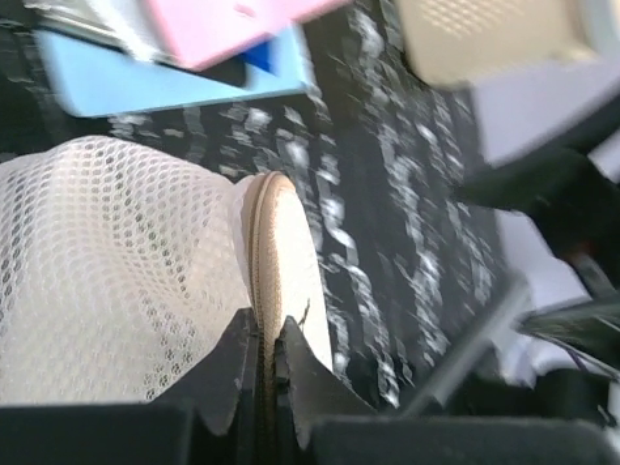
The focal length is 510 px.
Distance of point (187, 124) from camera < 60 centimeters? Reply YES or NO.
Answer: YES
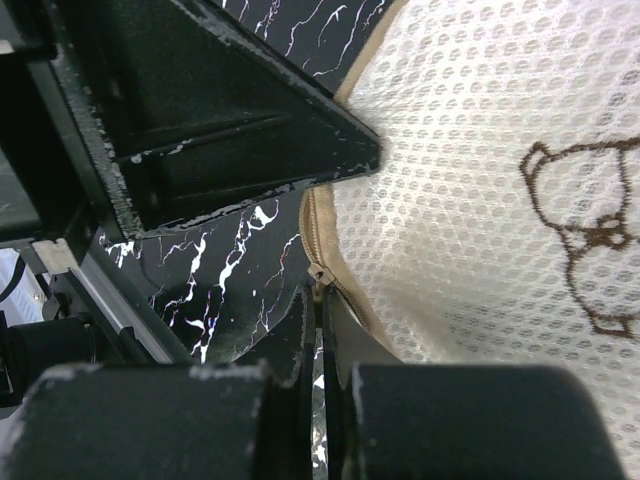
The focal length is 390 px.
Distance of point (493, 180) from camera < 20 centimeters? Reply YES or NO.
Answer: YES
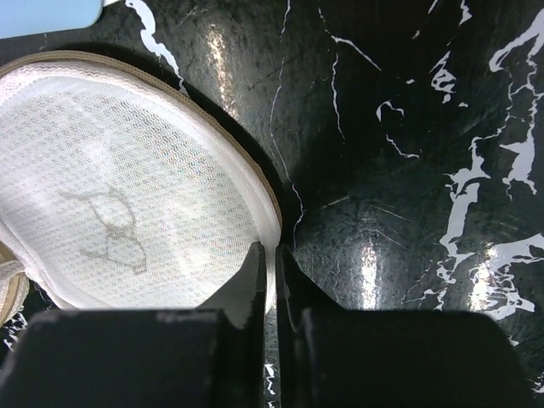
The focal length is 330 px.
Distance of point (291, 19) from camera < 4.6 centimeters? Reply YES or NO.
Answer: NO
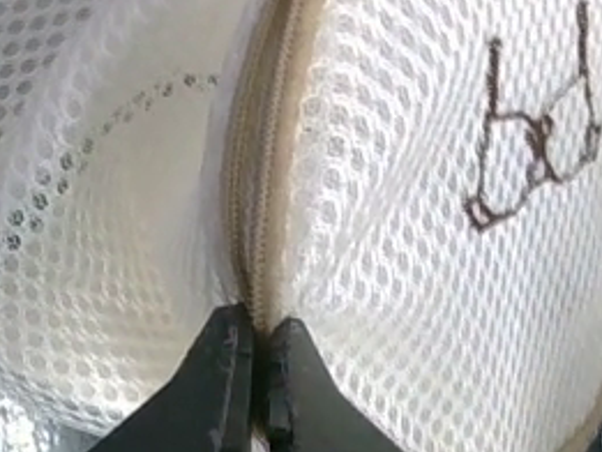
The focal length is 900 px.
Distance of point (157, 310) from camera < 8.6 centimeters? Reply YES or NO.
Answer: NO
